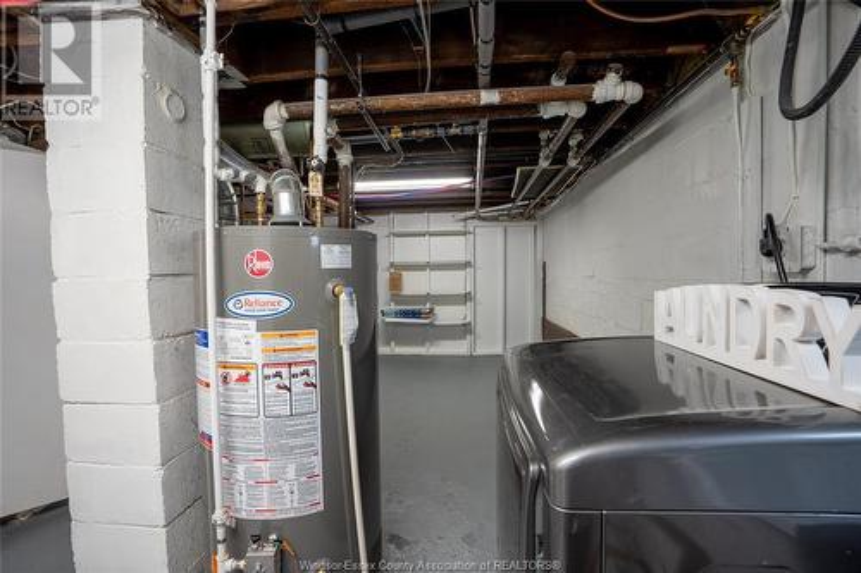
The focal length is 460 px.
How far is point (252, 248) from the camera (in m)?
1.325
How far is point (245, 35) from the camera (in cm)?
197.3
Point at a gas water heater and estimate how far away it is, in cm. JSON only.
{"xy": [291, 394], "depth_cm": 134.3}
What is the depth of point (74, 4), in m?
1.451
